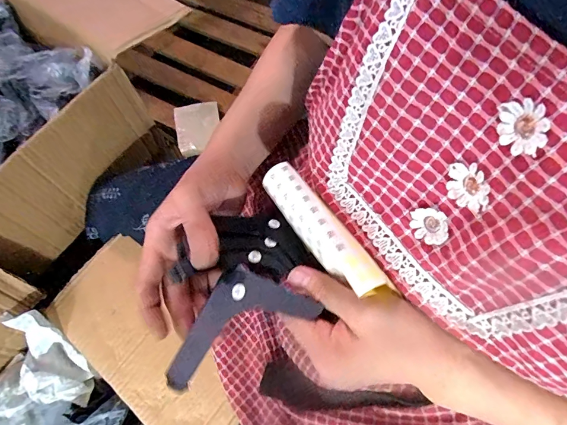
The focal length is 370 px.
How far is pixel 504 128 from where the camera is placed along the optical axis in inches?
7.14

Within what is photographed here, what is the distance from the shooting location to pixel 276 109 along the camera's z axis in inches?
15.41

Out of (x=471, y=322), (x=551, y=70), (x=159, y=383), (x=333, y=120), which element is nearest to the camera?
(x=551, y=70)

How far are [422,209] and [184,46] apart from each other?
3.730ft

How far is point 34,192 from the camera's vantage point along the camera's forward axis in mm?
546

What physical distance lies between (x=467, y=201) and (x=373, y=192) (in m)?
0.07

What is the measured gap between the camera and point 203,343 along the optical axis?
0.27m

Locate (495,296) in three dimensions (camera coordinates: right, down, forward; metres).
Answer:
(0.120, 0.047, 0.207)

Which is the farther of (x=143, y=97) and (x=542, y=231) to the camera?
(x=143, y=97)

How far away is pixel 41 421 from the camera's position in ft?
1.88

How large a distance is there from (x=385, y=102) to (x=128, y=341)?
1.578ft

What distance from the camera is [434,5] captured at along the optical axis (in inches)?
7.53

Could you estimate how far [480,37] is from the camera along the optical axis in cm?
17.9

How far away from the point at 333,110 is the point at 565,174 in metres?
0.14

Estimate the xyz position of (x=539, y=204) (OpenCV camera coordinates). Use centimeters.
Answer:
(12.4, -0.4, 17.7)

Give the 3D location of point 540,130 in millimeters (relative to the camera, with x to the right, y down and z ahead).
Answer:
(116, -37, 165)

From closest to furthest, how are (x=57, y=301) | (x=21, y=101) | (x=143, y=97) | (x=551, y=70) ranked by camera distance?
(x=551, y=70), (x=57, y=301), (x=21, y=101), (x=143, y=97)

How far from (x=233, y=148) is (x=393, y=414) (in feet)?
0.89

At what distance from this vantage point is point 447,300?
0.756ft

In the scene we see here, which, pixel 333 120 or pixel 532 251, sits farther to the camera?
pixel 333 120

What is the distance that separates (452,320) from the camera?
229 millimetres

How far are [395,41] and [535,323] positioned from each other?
0.17 metres

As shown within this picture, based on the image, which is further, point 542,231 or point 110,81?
point 110,81
